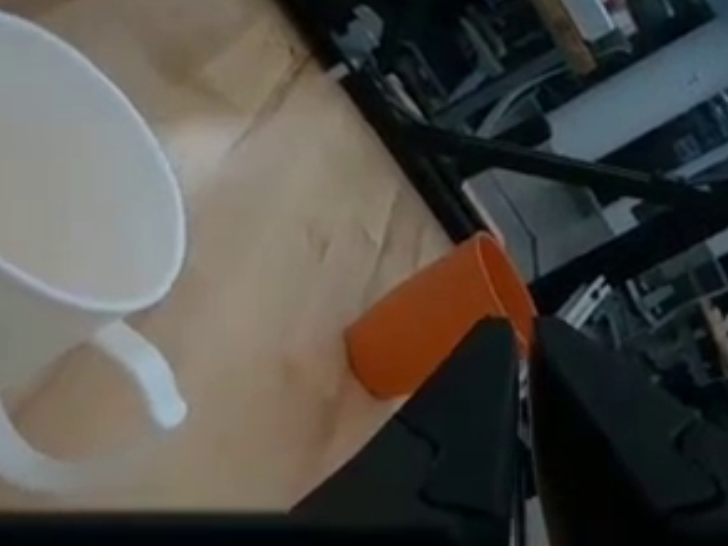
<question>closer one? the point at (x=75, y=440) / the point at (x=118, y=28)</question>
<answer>The nearer one is the point at (x=75, y=440).</answer>
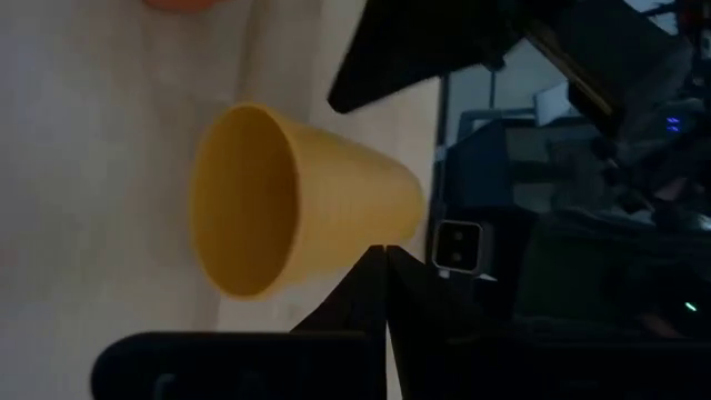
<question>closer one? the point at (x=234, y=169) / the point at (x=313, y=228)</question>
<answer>The nearer one is the point at (x=313, y=228).</answer>
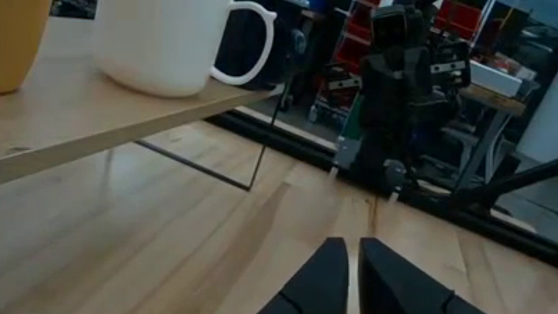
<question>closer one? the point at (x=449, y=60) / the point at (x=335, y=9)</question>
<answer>The nearer one is the point at (x=449, y=60).</answer>
